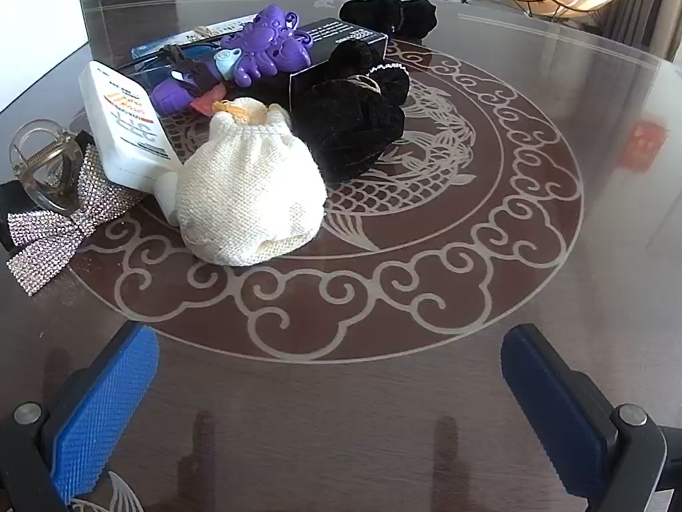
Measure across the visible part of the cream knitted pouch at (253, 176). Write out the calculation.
True size ≈ 6.1 cm
Endpoints: (176, 205), (311, 156)
Apparent size = √((311 − 176)² + (205 − 156)²) = 144 px
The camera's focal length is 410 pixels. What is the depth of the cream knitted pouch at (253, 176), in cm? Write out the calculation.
Distance = focal length × true size ÷ apparent size = 410 × 6.1 ÷ 144 = 17.4 cm
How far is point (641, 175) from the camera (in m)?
0.242
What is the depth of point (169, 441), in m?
0.122
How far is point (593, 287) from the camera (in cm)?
17.3
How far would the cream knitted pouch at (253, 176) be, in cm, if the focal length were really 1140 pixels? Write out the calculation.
Distance = focal length × true size ÷ apparent size = 1140 × 6.1 ÷ 144 = 48.3 cm
